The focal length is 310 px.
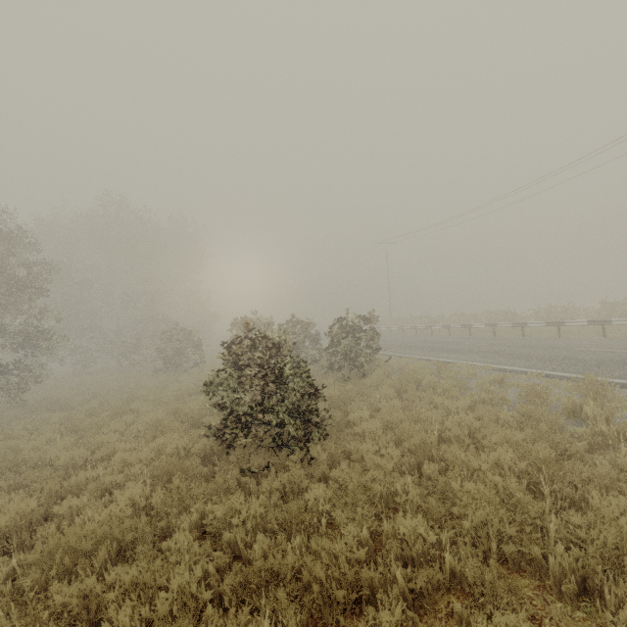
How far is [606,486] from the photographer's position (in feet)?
14.0

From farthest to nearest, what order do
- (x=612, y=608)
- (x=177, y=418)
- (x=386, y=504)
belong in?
(x=177, y=418), (x=386, y=504), (x=612, y=608)

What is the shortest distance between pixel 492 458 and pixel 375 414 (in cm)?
369

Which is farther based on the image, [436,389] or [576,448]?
[436,389]

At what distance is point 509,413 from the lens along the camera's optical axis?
22.4 feet

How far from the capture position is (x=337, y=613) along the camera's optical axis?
3062 millimetres

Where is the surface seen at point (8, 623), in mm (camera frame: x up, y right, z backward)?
(-3209, -3158, -3244)

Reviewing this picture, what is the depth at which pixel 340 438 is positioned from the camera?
738 centimetres

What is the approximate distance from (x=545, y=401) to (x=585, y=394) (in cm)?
94

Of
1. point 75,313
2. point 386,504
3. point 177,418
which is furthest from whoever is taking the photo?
point 75,313

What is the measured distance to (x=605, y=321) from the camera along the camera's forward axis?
14.9m

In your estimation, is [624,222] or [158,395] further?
[624,222]

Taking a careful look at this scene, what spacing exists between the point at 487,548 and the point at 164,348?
22.6m

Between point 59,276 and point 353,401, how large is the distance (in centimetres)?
2672

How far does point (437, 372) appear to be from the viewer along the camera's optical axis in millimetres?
12195

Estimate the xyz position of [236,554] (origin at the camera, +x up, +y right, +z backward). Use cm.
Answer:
(-326, -104, -425)

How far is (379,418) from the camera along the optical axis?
7910 mm

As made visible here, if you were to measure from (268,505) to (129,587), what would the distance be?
1.93 meters

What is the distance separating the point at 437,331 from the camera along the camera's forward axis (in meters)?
29.0

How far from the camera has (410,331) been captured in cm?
3325

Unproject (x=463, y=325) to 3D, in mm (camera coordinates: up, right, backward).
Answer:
(-898, 11033, -23000)
